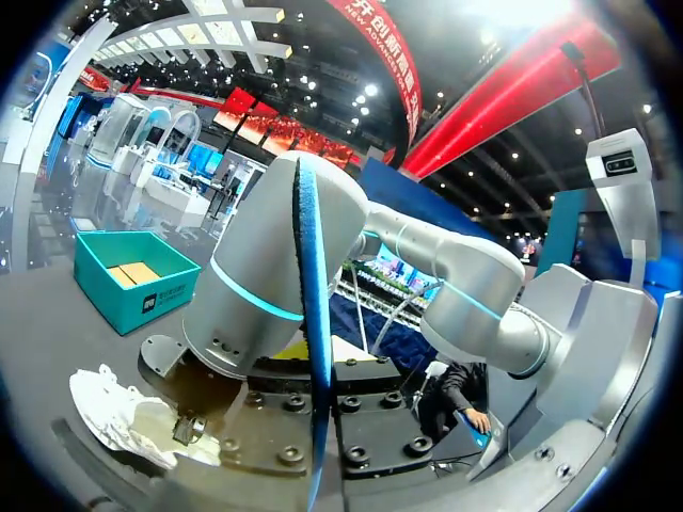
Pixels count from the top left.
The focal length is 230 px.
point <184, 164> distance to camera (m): 4.27
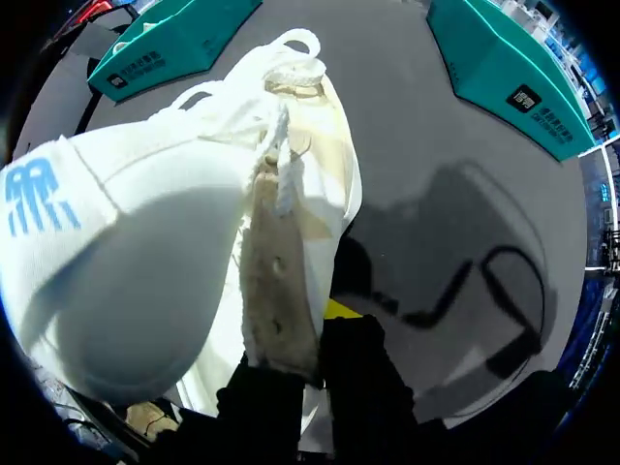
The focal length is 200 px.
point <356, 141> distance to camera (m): 0.22
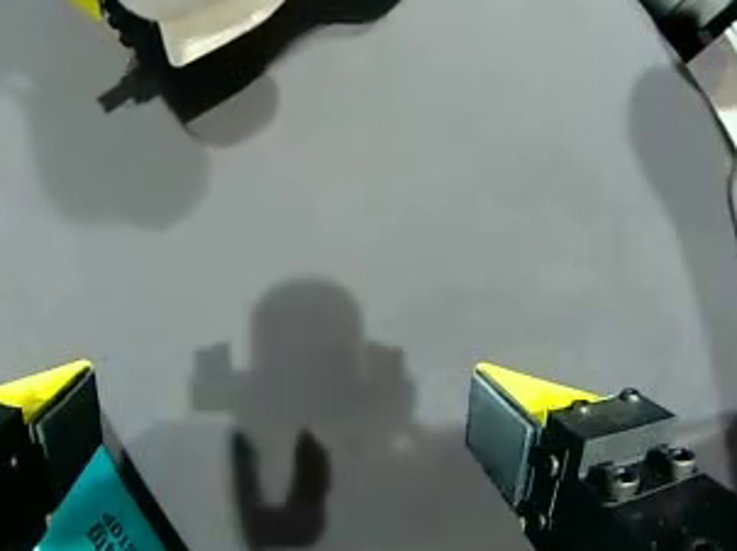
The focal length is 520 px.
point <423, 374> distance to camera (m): 0.34
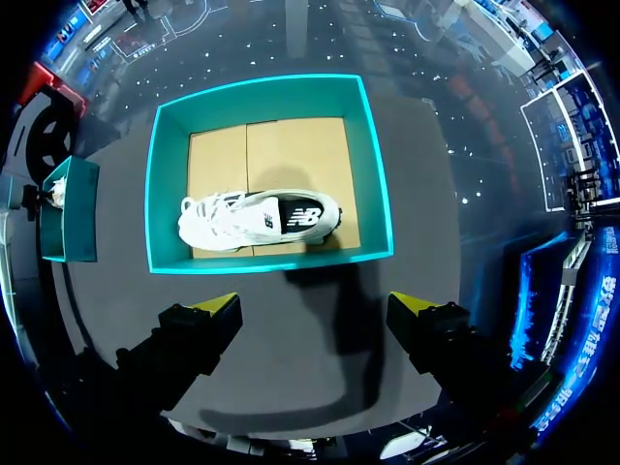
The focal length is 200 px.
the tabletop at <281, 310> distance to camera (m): 0.39
